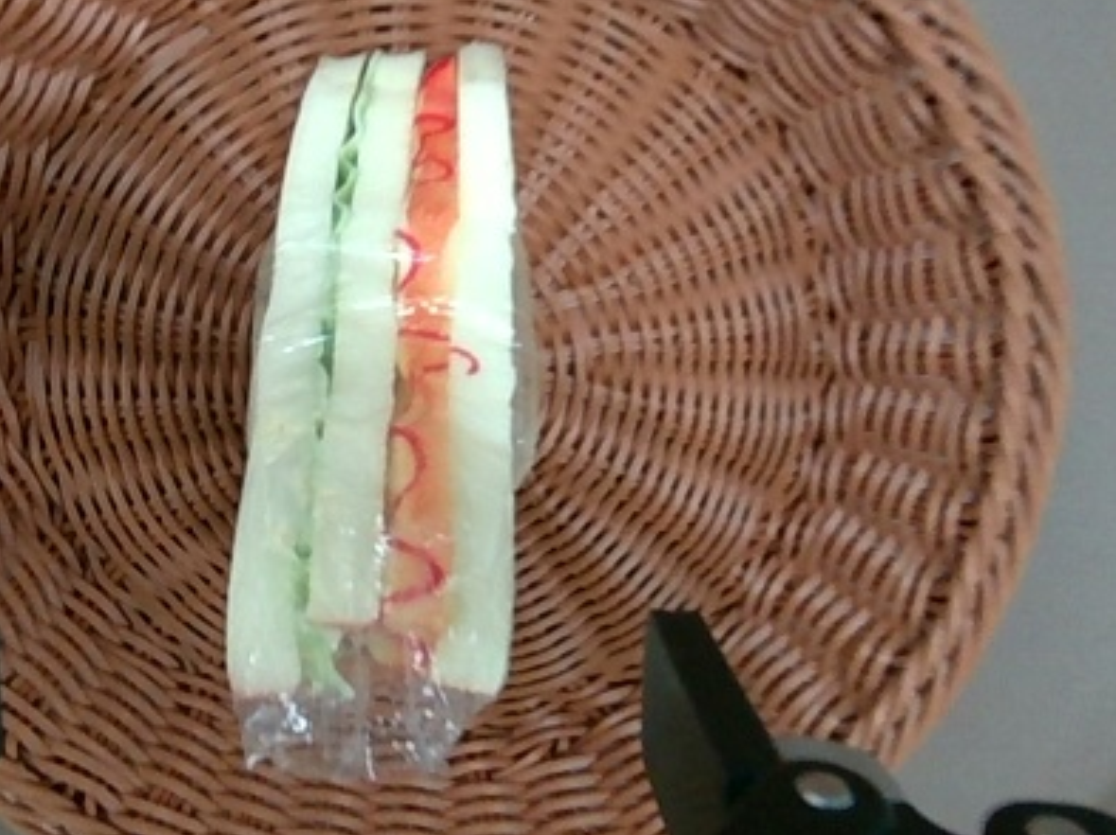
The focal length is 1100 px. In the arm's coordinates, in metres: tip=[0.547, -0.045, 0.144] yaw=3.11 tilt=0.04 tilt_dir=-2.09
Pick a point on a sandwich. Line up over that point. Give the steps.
Sandwich: at (381, 404)
Spot straight below the gripper: (335, 568)
Error right in the picture ≈ 0.008 m
Error up in the picture ≈ 0.023 m
Picture right, in the arm's axes = (cos(yaw), sin(yaw)) = (cos(3.11), sin(3.11)) = (-1.000, 0.032)
Picture up, in the arm's axes = (-sin(yaw), cos(yaw)) = (-0.032, -1.000)
Move = error right × picture right + error up × picture up = 0.008 × (-1.000, 0.032) + 0.023 × (-0.032, -1.000) = (-0.009, -0.023) m
Target = tip + move = (0.547, -0.045) + (-0.009, -0.023) = (0.538, -0.068) m
Length of the move = √((-0.009)² + (-0.023)²) = 0.025 m
Lined up already (within 0.02 m)? 0.025 ≥ 0.02, so no
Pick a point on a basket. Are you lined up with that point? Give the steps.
Basket: at (773, 234)
Spot straight below the gripper: (335, 568)
Error right in the picture ≈ 0.112 m
Error up in the picture ≈ 0.047 m
Picture right, in the arm's axes = (cos(yaw), sin(yaw)) = (cos(3.11), sin(3.11)) = (-1.000, 0.032)
Picture up, in the arm's axes = (-sin(yaw), cos(yaw)) = (-0.032, -1.000)
Move = error right × picture right + error up × picture up = 0.112 × (-1.000, 0.032) + 0.047 × (-0.032, -1.000) = (-0.114, -0.043) m
Target = tip + move = (0.547, -0.045) + (-0.114, -0.043) = (0.433, -0.088) m
Length of the move = √((-0.114)² + (-0.043)²) = 0.122 m
Lined up (within 0.02 m)? 0.122 ≥ 0.02, so no
